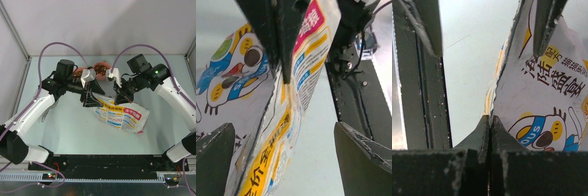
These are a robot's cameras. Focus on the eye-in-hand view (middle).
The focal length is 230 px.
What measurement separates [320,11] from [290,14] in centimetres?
14.5

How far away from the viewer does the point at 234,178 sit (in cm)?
16.4

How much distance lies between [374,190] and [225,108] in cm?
18.6

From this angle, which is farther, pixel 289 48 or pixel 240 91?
pixel 240 91

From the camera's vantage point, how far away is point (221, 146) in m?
0.12

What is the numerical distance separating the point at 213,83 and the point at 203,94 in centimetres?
2.0

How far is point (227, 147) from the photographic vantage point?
130mm

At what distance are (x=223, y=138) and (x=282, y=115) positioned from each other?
8.0cm

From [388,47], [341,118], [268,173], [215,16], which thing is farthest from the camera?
[388,47]

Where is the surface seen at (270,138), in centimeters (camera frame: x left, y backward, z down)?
(2.0, -18.7, 3.4)

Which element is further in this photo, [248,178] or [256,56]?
[256,56]

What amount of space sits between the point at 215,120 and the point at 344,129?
160mm

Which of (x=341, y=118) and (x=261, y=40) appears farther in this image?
(x=341, y=118)

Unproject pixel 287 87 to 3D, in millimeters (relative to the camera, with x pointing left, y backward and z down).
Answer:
(6, -196, -9)

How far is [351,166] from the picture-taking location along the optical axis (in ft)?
0.37

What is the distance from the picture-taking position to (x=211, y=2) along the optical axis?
1.845 feet

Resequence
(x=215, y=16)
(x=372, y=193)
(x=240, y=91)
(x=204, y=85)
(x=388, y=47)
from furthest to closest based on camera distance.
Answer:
(x=388, y=47), (x=215, y=16), (x=204, y=85), (x=240, y=91), (x=372, y=193)

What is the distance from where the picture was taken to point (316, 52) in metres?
0.29

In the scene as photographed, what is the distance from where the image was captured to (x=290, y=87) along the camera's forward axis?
0.21 metres

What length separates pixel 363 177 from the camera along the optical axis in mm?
96

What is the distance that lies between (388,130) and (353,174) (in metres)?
0.41

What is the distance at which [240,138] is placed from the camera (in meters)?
0.20

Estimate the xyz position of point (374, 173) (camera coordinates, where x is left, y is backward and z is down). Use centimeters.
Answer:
(-2.9, -8.4, 2.7)
